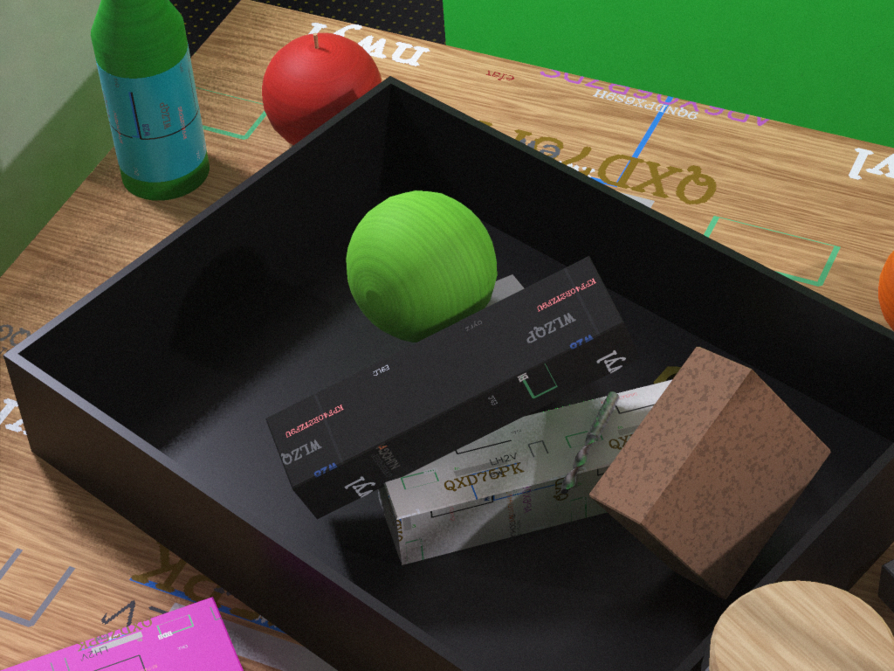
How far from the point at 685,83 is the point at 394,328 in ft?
2.41

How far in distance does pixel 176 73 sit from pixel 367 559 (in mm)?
338

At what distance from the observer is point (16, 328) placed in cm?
122.3

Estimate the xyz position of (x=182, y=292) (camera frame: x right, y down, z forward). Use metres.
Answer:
(-0.150, -0.024, 1.182)

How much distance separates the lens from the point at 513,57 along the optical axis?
1.82 m

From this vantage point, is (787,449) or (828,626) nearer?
(828,626)

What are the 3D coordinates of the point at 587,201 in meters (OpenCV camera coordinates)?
(0.079, -0.075, 1.179)

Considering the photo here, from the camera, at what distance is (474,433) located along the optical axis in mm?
1061

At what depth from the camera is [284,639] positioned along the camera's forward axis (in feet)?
3.44

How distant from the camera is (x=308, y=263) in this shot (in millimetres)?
1244

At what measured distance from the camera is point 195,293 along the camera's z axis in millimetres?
1192

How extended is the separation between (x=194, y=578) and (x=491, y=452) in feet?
0.55

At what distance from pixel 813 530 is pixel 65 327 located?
0.41m

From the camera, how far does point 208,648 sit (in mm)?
1010

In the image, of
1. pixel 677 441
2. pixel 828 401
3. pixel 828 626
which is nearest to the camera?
pixel 828 626

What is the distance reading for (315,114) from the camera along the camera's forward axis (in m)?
1.27

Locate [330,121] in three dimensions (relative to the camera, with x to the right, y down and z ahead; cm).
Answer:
(-6.8, -12.5, 122.3)

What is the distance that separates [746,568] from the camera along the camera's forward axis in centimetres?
103.0

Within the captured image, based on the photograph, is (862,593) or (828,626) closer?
(828,626)

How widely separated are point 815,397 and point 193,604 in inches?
14.05

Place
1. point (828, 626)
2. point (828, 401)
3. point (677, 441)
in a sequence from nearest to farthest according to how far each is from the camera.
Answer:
point (828, 626)
point (677, 441)
point (828, 401)

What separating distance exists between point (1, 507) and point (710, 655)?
424 millimetres
